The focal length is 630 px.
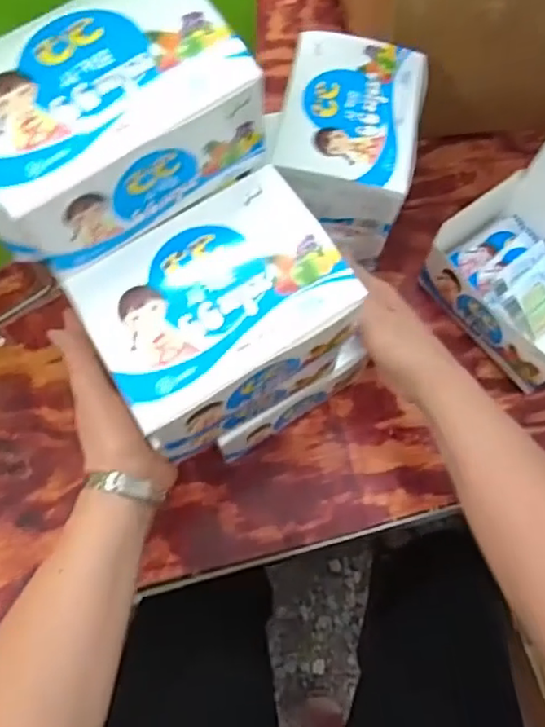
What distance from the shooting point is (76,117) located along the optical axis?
11.79 inches

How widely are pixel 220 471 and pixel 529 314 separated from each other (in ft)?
0.994

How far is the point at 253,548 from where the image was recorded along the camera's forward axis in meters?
0.525

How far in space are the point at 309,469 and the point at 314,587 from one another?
2.057 feet

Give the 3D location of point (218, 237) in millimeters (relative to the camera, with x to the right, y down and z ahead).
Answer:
(-31, -73, 359)

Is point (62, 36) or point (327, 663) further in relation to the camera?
point (327, 663)

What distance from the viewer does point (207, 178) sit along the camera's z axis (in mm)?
352

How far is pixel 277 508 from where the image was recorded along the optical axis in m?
0.530

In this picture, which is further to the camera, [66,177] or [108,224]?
[108,224]

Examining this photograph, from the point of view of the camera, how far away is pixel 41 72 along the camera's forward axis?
307 millimetres

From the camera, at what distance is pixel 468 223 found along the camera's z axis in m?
0.554

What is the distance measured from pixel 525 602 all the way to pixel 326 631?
762mm

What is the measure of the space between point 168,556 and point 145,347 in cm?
23.8

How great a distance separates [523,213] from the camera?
0.569 meters

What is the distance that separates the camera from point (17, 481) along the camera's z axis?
1.749 feet

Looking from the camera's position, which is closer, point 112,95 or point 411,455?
point 112,95

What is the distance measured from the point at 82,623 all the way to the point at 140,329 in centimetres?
16.6

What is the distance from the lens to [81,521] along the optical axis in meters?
0.400

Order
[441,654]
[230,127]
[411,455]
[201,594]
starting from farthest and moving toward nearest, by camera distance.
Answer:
1. [201,594]
2. [441,654]
3. [411,455]
4. [230,127]

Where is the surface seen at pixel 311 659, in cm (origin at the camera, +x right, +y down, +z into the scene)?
(6.2, 46.7, 105.7)

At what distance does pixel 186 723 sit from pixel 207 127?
0.561 meters

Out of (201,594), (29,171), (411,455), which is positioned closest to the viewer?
(29,171)

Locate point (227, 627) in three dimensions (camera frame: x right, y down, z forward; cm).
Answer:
(-4.6, 26.5, 66.8)
